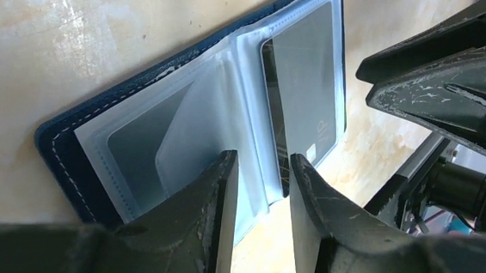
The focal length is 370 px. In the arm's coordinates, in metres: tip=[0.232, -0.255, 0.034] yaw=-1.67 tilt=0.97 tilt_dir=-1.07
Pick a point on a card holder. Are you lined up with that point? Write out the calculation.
Card holder: at (132, 144)
Going straight down, the gripper lands at: (222, 147)
Gap right in the image ≈ -0.045 m
Gap up in the image ≈ 0.020 m
Image right, in the arm's axes = (cos(yaw), sin(yaw)) = (cos(-1.67), sin(-1.67)) = (-0.099, -0.995)
Image up, in the arm's axes = (-sin(yaw), cos(yaw)) = (0.995, -0.099)
Move = gap right × image right + gap up × image up = -0.045 × (-0.099, -0.995) + 0.020 × (0.995, -0.099) = (0.024, 0.043) m
New position = tip + move = (0.232, -0.255) + (0.024, 0.043) = (0.256, -0.212) m
Length of the move = √(0.024² + 0.043²) = 0.049 m
Lined up (within 0.02 m)? 0.049 ≥ 0.02, so no
